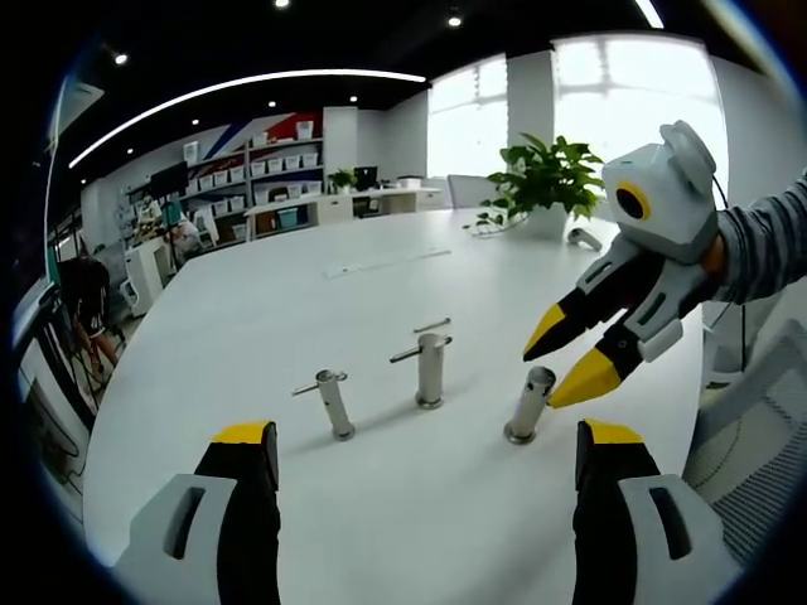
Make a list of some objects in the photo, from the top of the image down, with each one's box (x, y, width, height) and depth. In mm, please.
1. white plastic bin: [296, 121, 18, 19]; 3826 mm
2. green potted plant: [464, 134, 140, 105]; 691 mm
3. white plastic bin: [303, 153, 16, 15]; 4129 mm
4. white plastic bin: [284, 155, 17, 15]; 3949 mm
5. black computer monitor: [354, 166, 24, 26]; 3362 mm
6. green potted plant: [329, 169, 28, 25]; 2970 mm
7. white plastic bin: [229, 195, 16, 17]; 3726 mm
8. metal pin: [390, 333, 63, 77]; 189 mm
9. metal cylinder: [504, 366, 52, 79]; 152 mm
10. metal cylinder: [315, 369, 39, 72]; 159 mm

